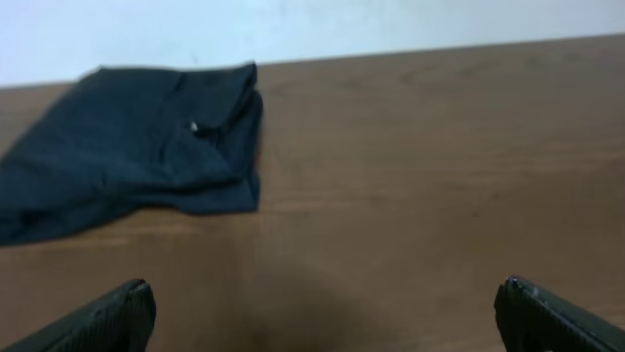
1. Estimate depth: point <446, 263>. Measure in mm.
The camera is 305mm from point <446, 263>.
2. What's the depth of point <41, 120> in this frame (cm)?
Depth: 38.1cm.
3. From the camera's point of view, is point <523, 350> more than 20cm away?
No.
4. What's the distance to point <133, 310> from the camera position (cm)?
Estimated at 8.7cm.
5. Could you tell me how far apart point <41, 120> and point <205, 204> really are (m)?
roughly 0.206m
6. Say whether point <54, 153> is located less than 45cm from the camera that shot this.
Yes.
